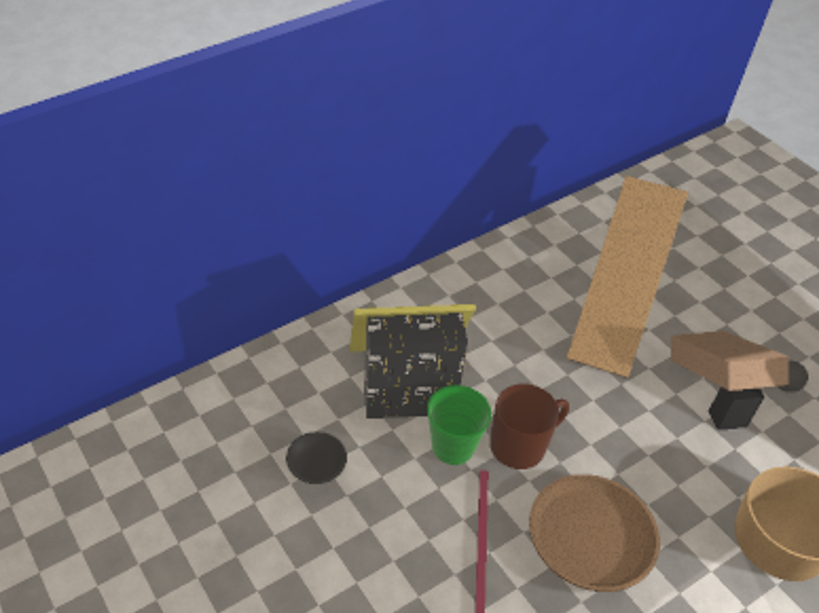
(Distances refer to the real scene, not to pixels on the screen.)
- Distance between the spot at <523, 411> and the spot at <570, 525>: 15.8 centimeters
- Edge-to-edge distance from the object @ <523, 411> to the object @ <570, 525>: 3.6 centimeters
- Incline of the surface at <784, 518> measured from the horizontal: 0°
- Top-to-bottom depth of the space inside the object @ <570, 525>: 1.5 centimeters
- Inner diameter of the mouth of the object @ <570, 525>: 14.1 centimeters
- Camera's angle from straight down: 42°
